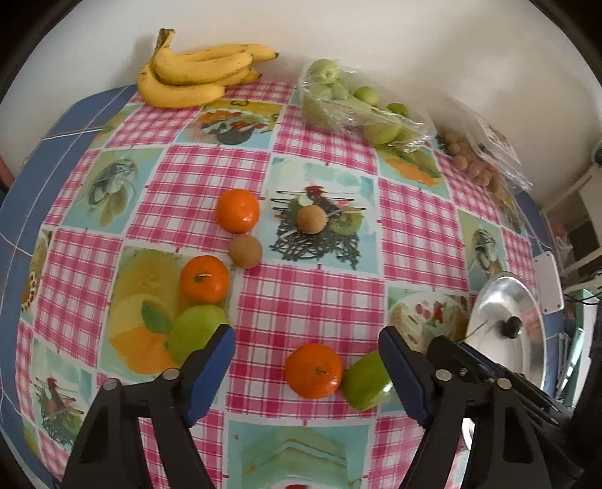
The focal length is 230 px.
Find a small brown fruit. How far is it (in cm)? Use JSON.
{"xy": [245, 250], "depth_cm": 16.8}
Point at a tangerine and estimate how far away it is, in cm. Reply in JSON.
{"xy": [314, 367], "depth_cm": 13.6}
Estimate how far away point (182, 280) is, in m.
0.147
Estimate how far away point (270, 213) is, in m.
0.207
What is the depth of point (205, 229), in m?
0.189
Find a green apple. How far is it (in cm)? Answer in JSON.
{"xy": [367, 384], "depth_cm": 13.9}
